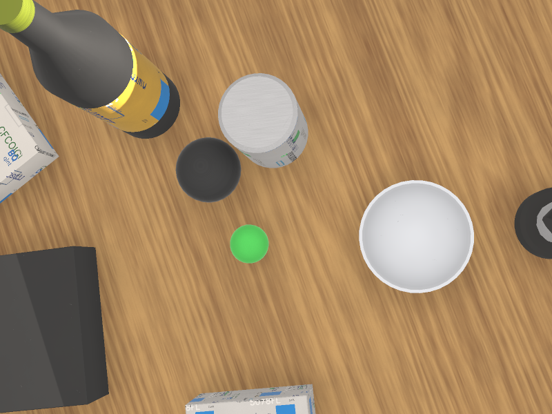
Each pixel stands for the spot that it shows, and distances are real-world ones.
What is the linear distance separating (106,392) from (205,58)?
37.3cm

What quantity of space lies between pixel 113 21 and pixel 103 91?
0.227 metres

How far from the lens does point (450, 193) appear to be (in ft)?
2.217

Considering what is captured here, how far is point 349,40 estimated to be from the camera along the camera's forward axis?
73.6 cm

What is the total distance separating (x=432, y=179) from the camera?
0.712m

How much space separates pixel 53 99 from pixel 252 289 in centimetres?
31.0

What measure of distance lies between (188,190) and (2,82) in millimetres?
261

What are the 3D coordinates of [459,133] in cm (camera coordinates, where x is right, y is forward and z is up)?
(18.8, 71.2, 7.5)

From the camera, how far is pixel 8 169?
2.393 feet

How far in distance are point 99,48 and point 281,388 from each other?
37.4 cm

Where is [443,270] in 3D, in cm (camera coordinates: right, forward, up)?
(16.6, 69.0, -6.3)

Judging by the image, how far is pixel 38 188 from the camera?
77.1cm

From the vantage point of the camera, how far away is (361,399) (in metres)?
0.704

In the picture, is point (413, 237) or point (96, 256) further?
point (96, 256)

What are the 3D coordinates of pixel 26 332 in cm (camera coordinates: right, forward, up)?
(-25.1, 69.8, -12.6)

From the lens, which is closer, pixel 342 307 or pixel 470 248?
pixel 470 248

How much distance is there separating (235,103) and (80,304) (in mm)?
259

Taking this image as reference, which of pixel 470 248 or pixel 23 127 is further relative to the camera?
pixel 23 127

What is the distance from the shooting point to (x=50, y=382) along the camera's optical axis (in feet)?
2.266

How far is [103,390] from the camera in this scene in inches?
28.64

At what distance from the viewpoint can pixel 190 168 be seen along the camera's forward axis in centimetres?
68.1
